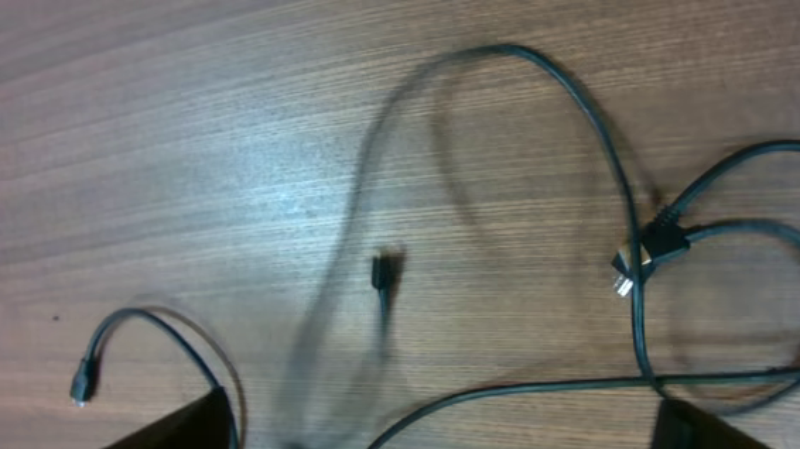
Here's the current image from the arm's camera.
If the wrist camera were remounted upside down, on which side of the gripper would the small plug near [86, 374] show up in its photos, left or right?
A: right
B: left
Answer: A
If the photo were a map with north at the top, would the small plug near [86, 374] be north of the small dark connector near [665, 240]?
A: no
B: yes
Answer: A
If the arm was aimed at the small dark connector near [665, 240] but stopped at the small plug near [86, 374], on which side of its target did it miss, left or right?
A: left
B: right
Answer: A
